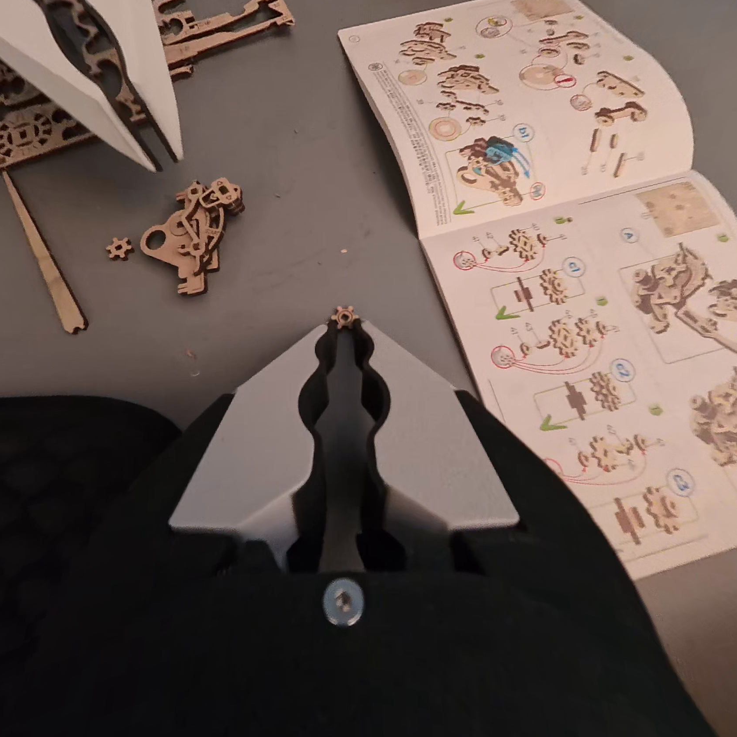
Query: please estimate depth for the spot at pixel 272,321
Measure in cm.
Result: 15.6
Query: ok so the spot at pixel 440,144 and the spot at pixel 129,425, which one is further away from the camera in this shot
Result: spot at pixel 440,144
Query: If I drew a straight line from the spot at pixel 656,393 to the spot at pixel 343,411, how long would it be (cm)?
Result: 12.8
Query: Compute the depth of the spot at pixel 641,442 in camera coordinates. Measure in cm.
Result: 14.7
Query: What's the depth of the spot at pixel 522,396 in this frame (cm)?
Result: 15.0
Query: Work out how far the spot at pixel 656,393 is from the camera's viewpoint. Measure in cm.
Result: 15.2
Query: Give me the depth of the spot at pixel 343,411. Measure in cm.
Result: 14.7
